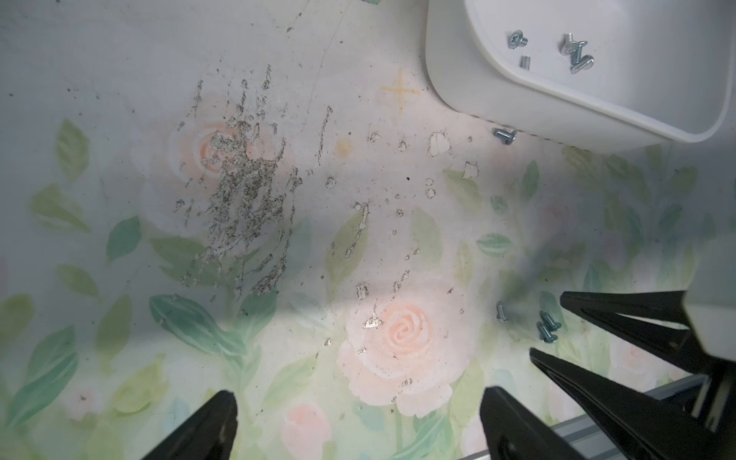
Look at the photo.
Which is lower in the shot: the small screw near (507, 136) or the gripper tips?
the gripper tips
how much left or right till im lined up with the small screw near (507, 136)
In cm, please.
right by 12.6 cm
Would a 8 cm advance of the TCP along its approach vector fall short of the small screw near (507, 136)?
yes
